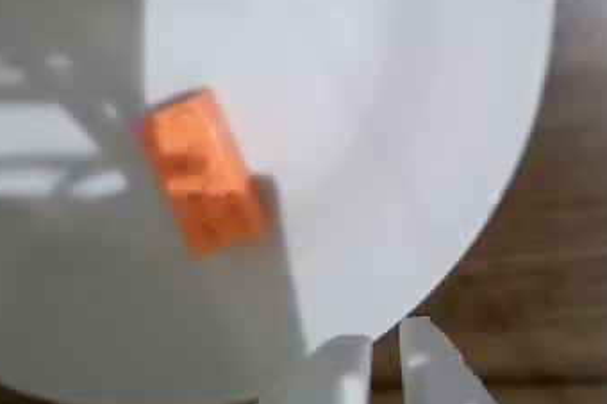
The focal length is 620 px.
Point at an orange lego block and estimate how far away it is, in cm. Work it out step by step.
Position in the image: (188, 142)
Edges: (172, 105), (233, 244)
Size in the image = sqrt((233 - 172)^2 + (244 - 105)^2) = 152 px
Actual size: about 3.5 cm
Distance = focal length * actual size / size in the image = 620 * 3.5 / 152 = 14.3 cm
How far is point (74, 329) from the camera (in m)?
0.150
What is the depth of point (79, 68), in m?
0.153
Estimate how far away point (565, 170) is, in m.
0.143
